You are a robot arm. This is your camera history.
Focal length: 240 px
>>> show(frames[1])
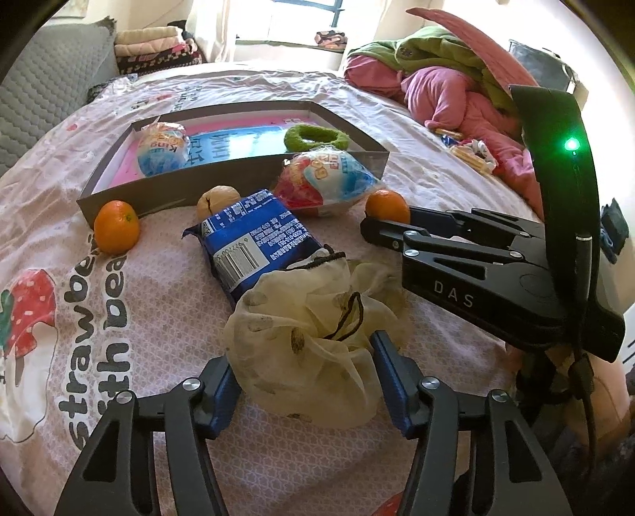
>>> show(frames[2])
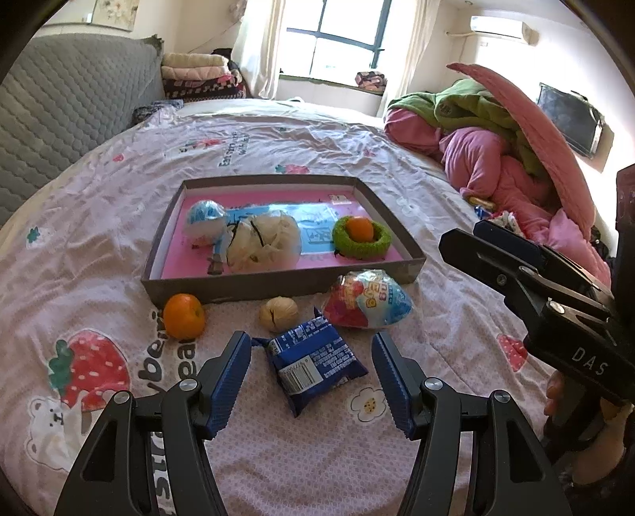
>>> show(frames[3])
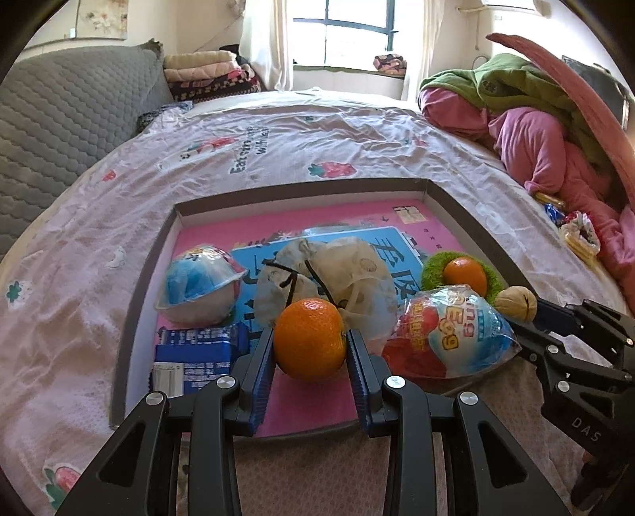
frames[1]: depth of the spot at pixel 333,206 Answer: ~16.6 cm
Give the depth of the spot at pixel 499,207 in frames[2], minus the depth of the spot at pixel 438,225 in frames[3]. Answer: 26.2 cm
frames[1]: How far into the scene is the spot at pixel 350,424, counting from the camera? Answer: ~8.5 cm
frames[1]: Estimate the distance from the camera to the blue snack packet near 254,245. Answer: ~13.2 cm
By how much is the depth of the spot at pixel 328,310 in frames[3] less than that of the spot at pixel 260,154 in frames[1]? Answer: 13.5 cm
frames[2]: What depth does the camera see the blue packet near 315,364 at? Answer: ~16.9 cm
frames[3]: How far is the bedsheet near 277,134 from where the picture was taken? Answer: ~45.3 cm
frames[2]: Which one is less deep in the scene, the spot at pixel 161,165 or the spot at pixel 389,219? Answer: the spot at pixel 389,219
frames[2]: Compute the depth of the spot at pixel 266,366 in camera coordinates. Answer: ~18.1 cm
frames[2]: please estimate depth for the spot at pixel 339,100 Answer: ~239.9 cm
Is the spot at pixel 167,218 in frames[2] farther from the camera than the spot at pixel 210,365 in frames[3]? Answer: yes
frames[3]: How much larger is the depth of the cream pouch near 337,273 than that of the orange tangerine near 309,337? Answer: ~3.5 cm
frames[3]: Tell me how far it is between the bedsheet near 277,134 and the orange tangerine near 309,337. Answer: ~48.0 cm
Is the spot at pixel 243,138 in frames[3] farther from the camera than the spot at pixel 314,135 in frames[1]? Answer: yes
